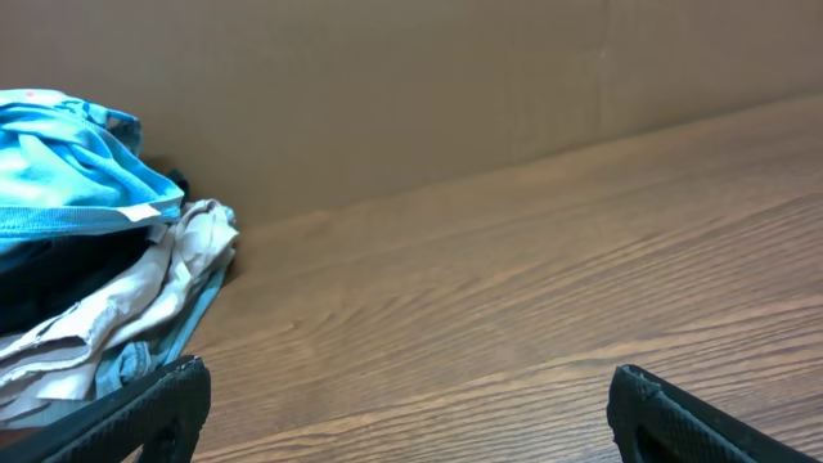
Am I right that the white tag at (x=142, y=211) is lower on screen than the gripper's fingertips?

No.

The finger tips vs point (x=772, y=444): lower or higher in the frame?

In the frame, the finger tips appear higher than point (x=772, y=444).

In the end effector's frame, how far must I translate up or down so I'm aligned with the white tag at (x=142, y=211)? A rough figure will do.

The up/down offset of the white tag at (x=142, y=211) from the tool axis, in the end effector's frame, is 7 cm down.

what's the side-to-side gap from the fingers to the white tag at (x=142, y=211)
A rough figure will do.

Taken left-right from the claw, the white tag at (x=142, y=211) is located 24 cm left.

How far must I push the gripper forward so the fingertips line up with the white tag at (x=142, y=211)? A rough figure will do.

Along where the gripper points, the separation between its tips and the white tag at (x=142, y=211) is 26 cm.

